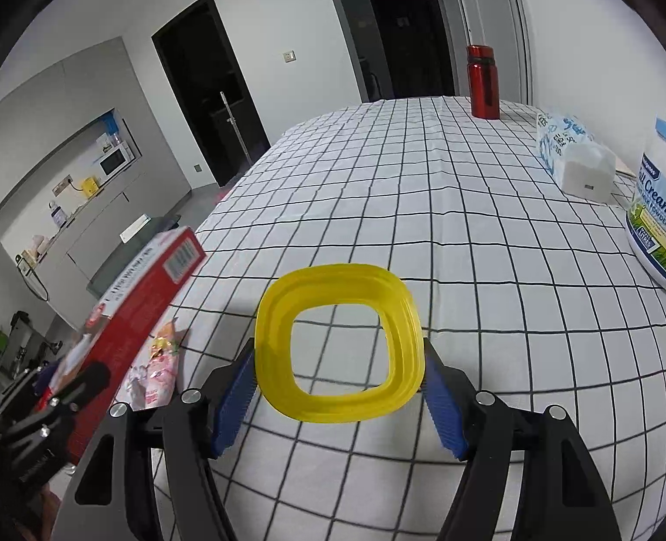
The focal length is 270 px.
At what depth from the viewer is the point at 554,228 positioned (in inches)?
8.41

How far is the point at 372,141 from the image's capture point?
47.6 cm

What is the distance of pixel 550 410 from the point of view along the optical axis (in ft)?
0.190

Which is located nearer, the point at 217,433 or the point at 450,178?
the point at 217,433

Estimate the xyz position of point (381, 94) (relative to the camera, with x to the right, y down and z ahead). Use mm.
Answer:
(566, -2126, 2695)

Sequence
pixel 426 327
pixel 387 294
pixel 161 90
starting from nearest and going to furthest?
pixel 387 294 < pixel 426 327 < pixel 161 90

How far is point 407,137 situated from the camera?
0.454 m

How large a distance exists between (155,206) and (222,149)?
0.982 m

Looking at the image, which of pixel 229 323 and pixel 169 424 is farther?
pixel 229 323

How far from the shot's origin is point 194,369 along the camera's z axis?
0.699ft

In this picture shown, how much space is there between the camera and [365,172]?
0.382 metres

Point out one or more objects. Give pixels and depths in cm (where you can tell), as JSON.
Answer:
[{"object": "yellow ring", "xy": [339, 341]}, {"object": "wrapper", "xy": [156, 368], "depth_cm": 19.8}]

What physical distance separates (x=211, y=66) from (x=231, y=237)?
3142 mm

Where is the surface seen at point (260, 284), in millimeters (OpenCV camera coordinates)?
(-74, 14, 268)

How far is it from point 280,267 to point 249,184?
0.275 m

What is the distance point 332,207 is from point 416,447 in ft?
0.917

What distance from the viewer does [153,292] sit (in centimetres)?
16.3

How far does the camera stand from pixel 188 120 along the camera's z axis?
7.011 ft
